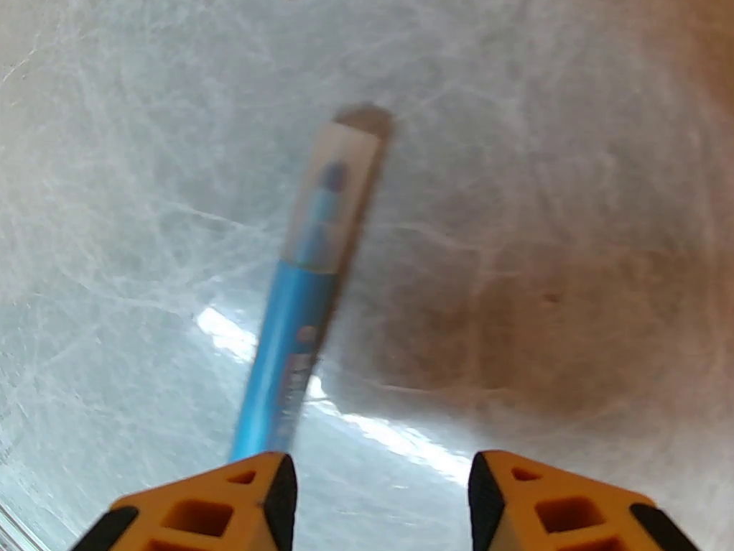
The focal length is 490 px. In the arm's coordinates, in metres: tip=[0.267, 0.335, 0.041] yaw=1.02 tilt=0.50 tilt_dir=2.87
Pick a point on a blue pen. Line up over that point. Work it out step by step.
Blue pen: pixel (306, 278)
Spot straight below the gripper: (398, 399)
Error right in the picture ≈ -0.021 m
Error up in the picture ≈ 0.035 m
Picture right, in the arm's axes = (cos(yaw), sin(yaw)) = (cos(1.02), sin(1.02)) = (0.523, 0.852)
Picture up, in the arm's axes = (-sin(yaw), cos(yaw)) = (-0.852, 0.523)
Move = error right · picture right + error up · picture up = -0.021 · (0.523, 0.852) + 0.035 · (-0.852, 0.523) = (-0.041, 0.000) m
Target = tip + move = (0.267, 0.335) + (-0.041, 0.000) = (0.226, 0.335) m
Length of the move = √((-0.041)² + 0.000²) = 0.041 m
Already lined up (within 0.02 m)? 0.041 ≥ 0.02, so no
